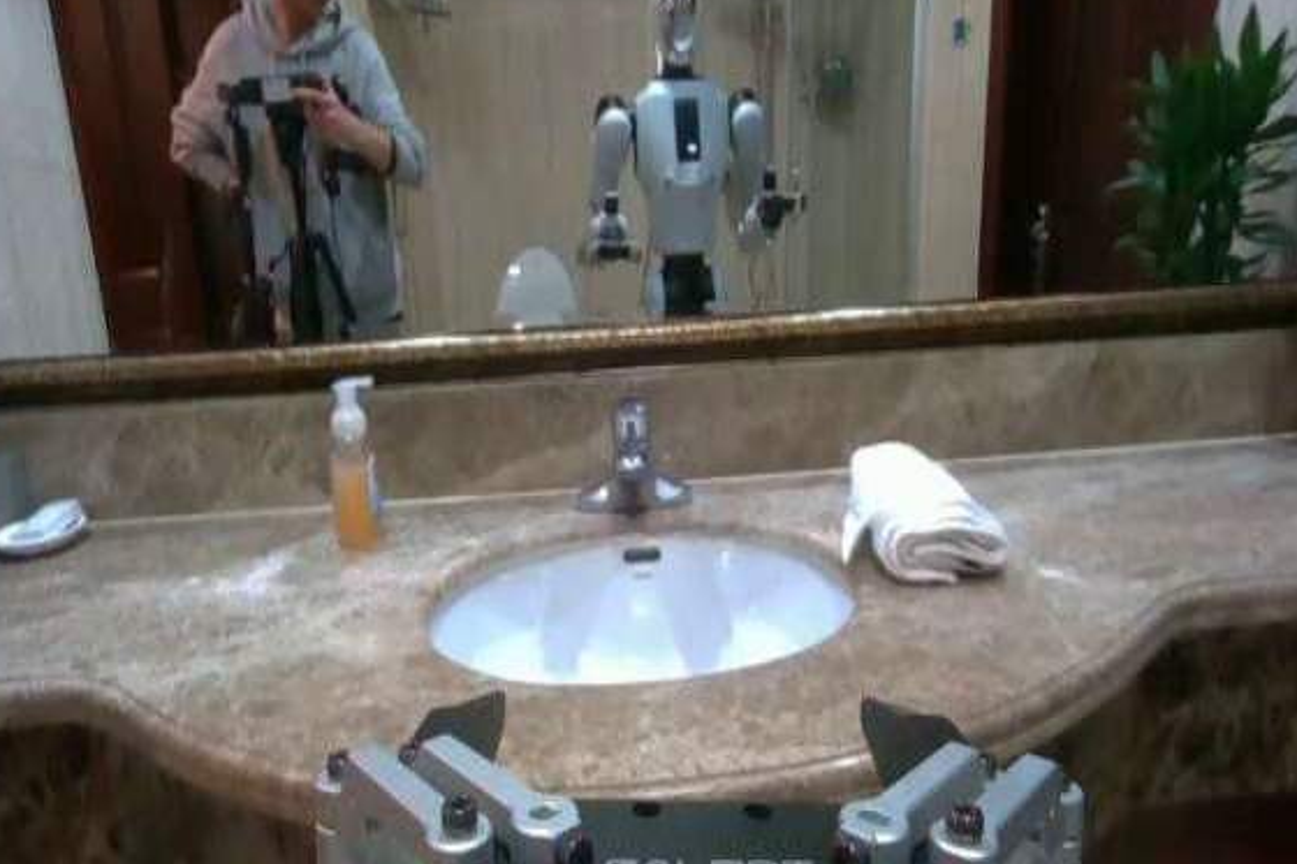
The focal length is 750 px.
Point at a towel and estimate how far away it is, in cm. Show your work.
Pixel: (920, 515)
Edges: (847, 505), (1003, 526)
Apparent span = √((1003 - 847)² + (526 - 505)²) = 157 px
Actual span ≈ 14.6 cm
Distance = focal length × actual span / apparent span = 750 × 14.6 / 157 = 69.7 cm
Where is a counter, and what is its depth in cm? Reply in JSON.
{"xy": [1191, 564], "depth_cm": 70.7}
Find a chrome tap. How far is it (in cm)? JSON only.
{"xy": [633, 462], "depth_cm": 81.8}
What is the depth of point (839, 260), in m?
3.047
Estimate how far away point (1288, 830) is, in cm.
82.9
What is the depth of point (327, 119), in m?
1.630
